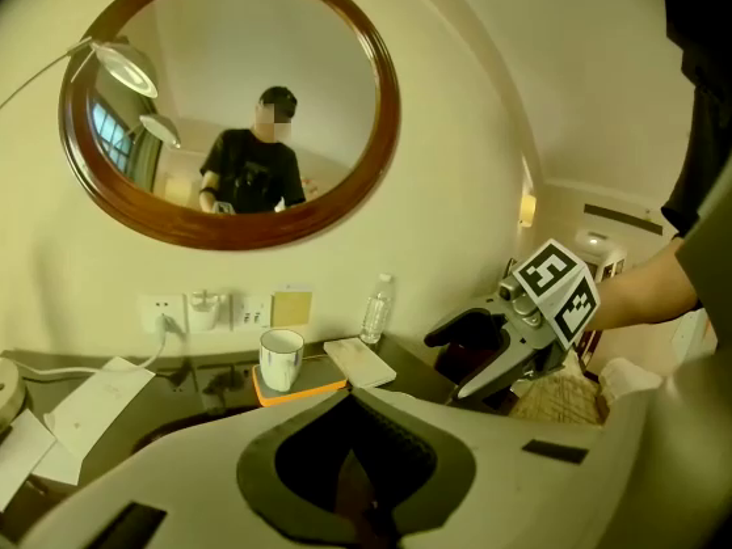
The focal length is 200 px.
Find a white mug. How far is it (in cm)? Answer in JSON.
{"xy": [282, 346], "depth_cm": 36.2}
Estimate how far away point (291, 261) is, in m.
0.457
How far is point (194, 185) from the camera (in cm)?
28.8
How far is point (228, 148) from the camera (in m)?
0.300
